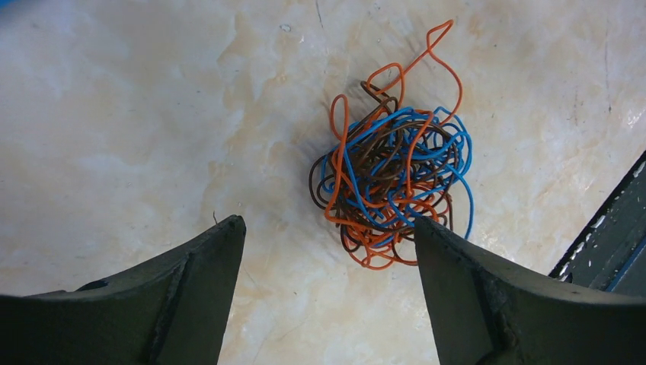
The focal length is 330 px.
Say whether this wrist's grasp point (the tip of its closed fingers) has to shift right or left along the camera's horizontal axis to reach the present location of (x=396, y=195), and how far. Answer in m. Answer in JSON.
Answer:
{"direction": "right", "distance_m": 0.036}

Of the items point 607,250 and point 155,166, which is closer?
point 155,166

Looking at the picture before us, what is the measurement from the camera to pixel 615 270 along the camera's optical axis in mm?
311

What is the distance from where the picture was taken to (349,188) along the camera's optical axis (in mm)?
172

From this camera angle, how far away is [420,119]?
0.587 feet

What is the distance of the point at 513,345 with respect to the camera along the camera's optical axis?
0.222 feet

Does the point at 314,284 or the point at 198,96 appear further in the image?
the point at 314,284

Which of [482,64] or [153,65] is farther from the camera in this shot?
[482,64]

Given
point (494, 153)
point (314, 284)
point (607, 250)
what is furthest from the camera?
point (607, 250)

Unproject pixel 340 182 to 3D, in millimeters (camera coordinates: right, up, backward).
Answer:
(6, 0, -171)

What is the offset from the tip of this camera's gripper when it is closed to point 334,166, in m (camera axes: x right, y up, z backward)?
(0.004, 0.028, -0.035)

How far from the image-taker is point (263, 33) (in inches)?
7.03

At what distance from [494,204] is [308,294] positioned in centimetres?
15.7

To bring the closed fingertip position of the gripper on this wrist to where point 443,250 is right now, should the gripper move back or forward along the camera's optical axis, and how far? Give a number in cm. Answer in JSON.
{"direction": "back", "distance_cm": 4.0}

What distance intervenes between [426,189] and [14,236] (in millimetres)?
209

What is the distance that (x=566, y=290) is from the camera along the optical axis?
0.070m

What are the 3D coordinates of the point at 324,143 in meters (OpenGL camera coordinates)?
(-0.003, 0.024, -0.200)

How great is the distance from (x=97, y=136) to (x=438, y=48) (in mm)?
205

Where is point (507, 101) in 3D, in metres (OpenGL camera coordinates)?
(0.132, 0.060, -0.240)

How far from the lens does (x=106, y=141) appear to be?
163mm

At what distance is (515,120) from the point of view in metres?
0.246

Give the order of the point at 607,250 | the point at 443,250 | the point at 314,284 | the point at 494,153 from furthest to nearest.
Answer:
1. the point at 607,250
2. the point at 494,153
3. the point at 314,284
4. the point at 443,250

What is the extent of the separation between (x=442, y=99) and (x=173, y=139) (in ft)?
0.557

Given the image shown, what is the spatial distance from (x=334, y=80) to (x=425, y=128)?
2.47 inches

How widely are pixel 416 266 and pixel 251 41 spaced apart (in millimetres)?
184

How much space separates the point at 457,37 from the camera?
0.715 ft

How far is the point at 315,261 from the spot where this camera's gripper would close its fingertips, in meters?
0.070
